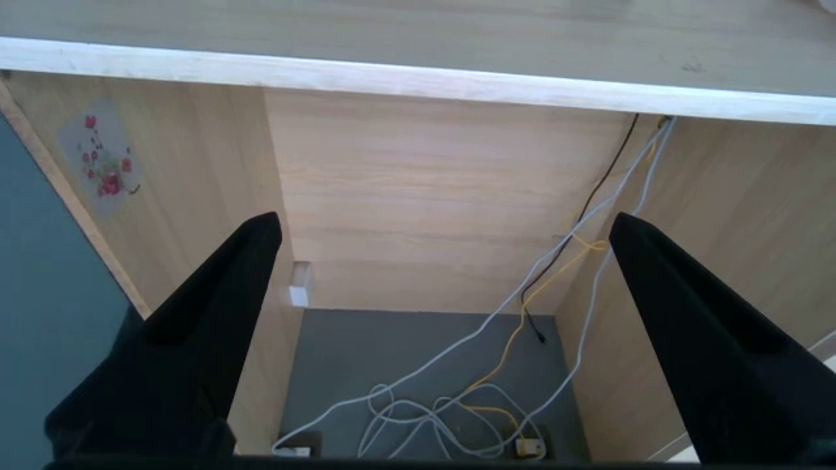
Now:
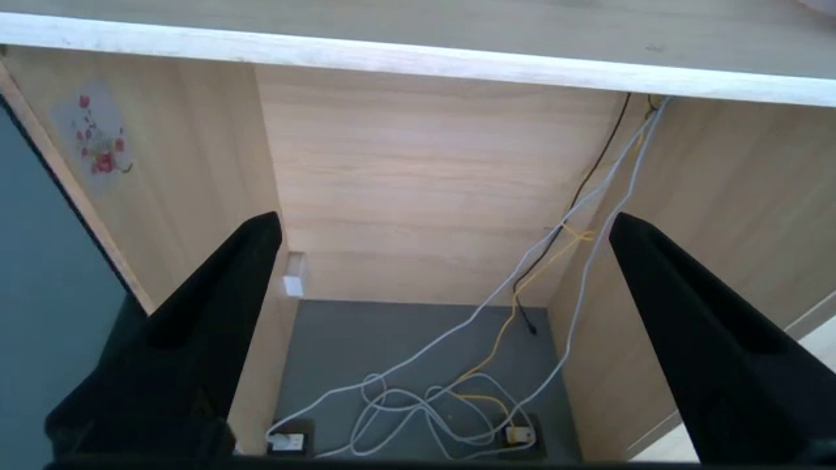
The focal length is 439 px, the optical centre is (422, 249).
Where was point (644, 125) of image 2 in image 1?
[657, 135]
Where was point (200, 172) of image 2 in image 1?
[207, 188]
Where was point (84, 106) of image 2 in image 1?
[90, 126]
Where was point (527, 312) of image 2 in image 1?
[534, 320]
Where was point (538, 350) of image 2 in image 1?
[547, 360]
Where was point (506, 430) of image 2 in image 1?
[515, 442]
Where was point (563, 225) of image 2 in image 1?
[573, 234]
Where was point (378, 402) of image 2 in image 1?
[385, 414]
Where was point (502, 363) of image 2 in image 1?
[510, 373]
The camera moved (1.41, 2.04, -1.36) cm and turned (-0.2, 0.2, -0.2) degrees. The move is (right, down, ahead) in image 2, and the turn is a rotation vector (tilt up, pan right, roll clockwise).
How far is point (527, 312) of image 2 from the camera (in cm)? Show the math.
Same point in image 1: (534, 320)
Lens distortion: small
With the camera's turn undone = (534, 320) rotated by (0.2, -0.2, 0.2) degrees = (532, 319)
Disparity in y = 319 - 312 = 7 px, too small to triangulate
Estimated depth ≈ 134.1 cm
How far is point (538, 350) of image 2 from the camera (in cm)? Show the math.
Same point in image 1: (547, 360)
Lens distortion: small
With the camera's turn undone = (547, 360) rotated by (0.2, -0.2, 0.2) degrees = (545, 359)
Disparity in y = 359 - 350 = 9 px, too small to triangulate
Estimated depth ≈ 127.2 cm
